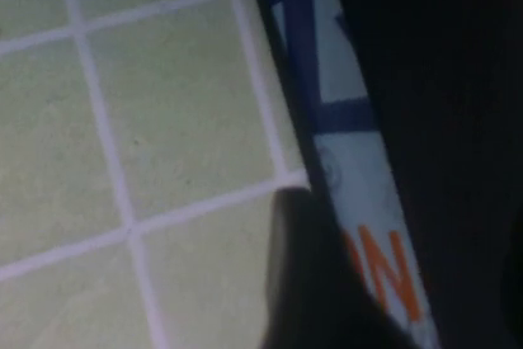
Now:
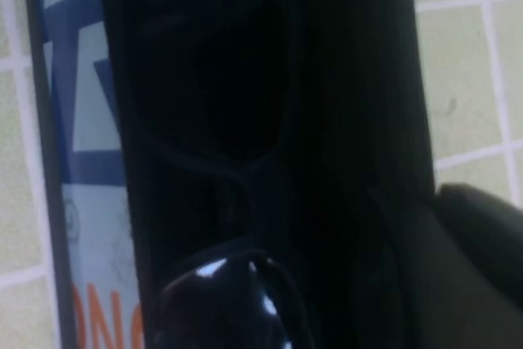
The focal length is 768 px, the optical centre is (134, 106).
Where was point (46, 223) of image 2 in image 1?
[276, 139]
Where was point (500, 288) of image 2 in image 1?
on the gripper
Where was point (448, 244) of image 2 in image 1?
on the gripper
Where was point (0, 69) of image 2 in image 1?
out of view
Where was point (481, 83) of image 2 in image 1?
out of view
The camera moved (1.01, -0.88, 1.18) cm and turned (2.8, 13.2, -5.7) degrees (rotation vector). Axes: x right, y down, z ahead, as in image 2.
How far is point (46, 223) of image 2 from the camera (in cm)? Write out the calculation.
In image 1: (276, 139)
Lens distortion: small
With the camera's turn undone = (276, 139) rotated by (-2.8, -13.2, 5.7) degrees = (92, 181)
Shift in x = 92 − 46 = 46 px
Pixels from centre = 92 − 134 = -42 px
Depth = (focal length × move right − pixels from centre × move ahead) / shift = (768 × 1.01 − (-42) × 1.18) / 46 = (775.68 − (-49.56)) / 46 = 825.24 / 46 = 17.9 cm
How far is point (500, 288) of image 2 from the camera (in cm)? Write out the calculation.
In image 1: it moves with the camera, so can't triangulate
Estimated depth ≈ 8.2 cm
